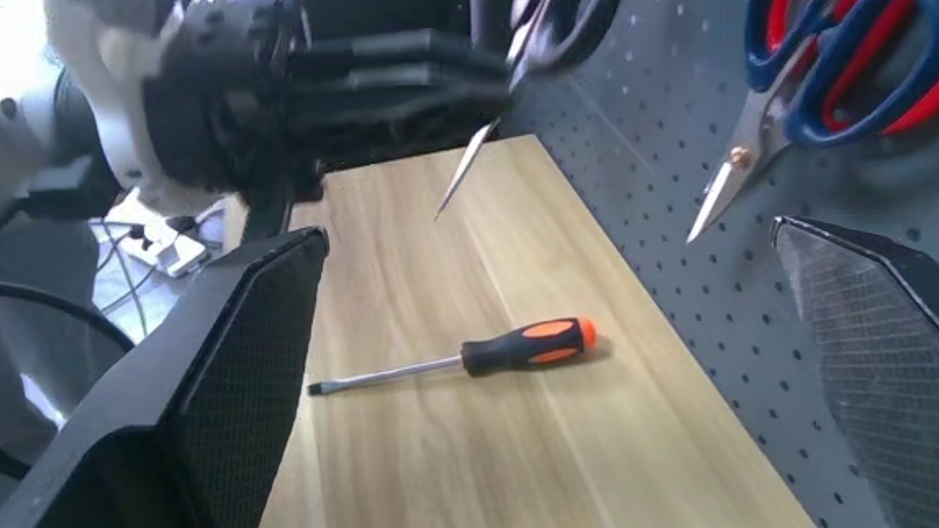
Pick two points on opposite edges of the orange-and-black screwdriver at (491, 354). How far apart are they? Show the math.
Real span: about 17.4 cm
Edge pixels: (321, 394), (595, 331)
Span in the image = sqrt((595 - 321)^2 + (394 - 331)^2) = 281 px
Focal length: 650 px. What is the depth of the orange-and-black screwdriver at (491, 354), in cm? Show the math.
Distance = focal length * real span / span in the image = 650 * 17.4 / 281 = 40.2 cm
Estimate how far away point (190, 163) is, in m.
0.192
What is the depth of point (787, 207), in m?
0.296
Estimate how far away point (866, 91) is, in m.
0.230
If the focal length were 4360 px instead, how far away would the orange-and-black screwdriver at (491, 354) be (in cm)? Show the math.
Distance = focal length * real span / span in the image = 4360 * 17.4 / 281 = 270.0 cm
